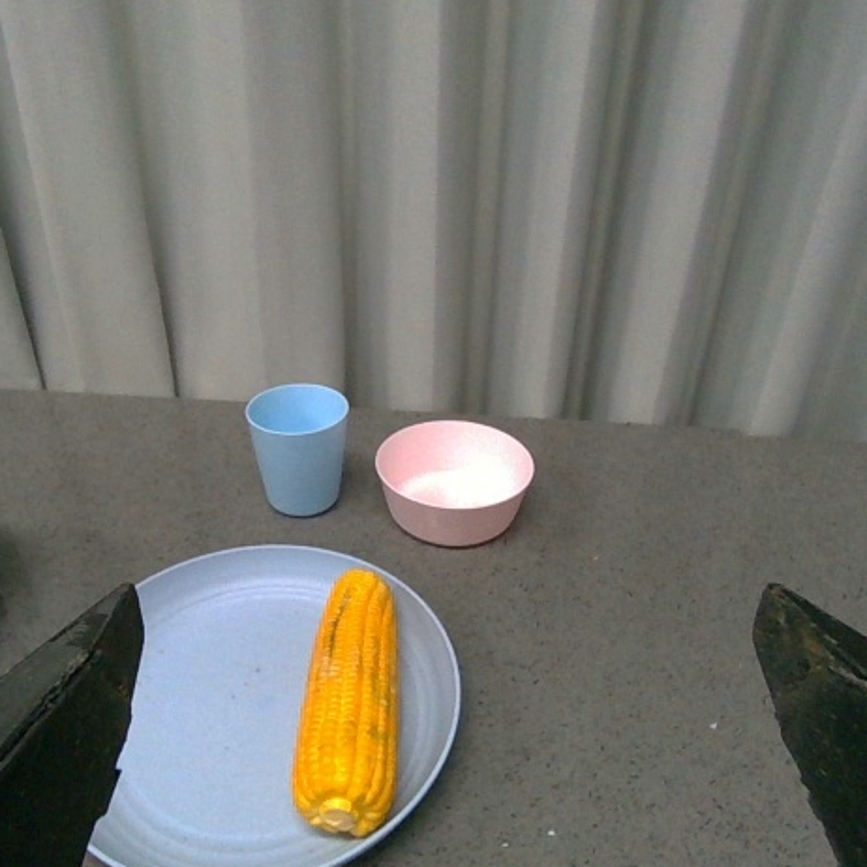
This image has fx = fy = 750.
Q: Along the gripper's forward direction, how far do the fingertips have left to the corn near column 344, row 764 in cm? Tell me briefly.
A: 14.3cm from the fingertips.
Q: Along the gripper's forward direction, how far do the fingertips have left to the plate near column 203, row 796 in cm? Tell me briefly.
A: 15.4cm from the fingertips.
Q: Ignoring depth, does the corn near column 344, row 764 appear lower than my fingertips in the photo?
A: Yes.
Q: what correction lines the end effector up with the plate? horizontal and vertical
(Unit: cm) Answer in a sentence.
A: Shift 9.2cm to the left and 27.1cm down.
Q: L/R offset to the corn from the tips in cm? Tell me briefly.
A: Close to 2.1cm to the left.
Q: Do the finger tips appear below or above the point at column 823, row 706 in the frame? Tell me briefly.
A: The finger tips appear above the point at column 823, row 706 in the frame.
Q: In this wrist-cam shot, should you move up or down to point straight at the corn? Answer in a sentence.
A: It's down.
